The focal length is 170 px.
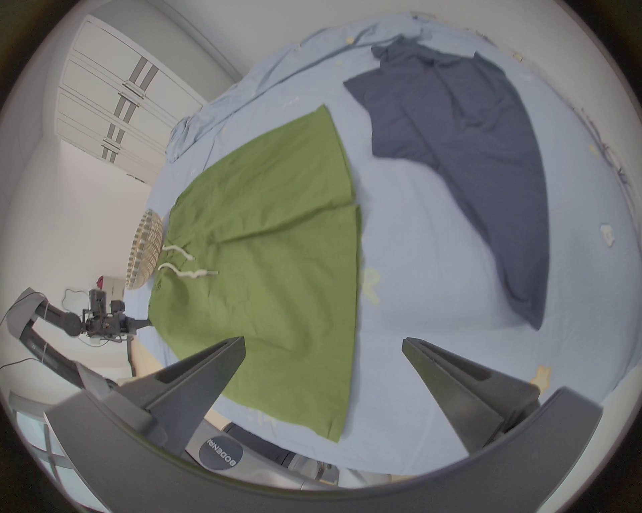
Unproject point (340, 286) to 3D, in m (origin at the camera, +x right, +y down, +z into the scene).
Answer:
(0.020, 0.030, 0.172)

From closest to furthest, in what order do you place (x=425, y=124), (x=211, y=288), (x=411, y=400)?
(x=411, y=400)
(x=425, y=124)
(x=211, y=288)

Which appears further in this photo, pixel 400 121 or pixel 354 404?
pixel 400 121

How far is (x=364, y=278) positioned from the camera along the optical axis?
17.0cm

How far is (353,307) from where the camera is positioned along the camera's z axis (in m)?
0.163

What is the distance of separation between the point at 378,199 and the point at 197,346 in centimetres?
33.5

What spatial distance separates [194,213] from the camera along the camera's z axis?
0.308m

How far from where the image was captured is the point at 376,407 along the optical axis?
0.131m

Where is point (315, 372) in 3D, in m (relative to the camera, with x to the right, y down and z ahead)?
(-0.005, 0.119, 0.158)

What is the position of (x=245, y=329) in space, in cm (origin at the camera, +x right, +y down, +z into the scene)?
(-9.7, 9.5, 20.5)

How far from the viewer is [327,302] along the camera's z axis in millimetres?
174

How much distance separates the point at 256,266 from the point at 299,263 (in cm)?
6.6

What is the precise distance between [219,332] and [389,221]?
271 millimetres

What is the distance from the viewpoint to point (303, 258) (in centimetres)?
19.7

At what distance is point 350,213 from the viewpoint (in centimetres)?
17.8

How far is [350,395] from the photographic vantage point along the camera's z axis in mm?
144

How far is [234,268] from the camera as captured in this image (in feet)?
0.797

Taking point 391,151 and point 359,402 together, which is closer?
point 359,402

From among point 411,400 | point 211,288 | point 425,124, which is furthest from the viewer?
point 211,288

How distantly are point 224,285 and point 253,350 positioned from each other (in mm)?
110

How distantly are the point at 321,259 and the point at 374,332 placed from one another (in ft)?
0.303

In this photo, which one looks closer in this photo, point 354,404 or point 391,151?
point 354,404

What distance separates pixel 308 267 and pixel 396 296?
0.314 feet
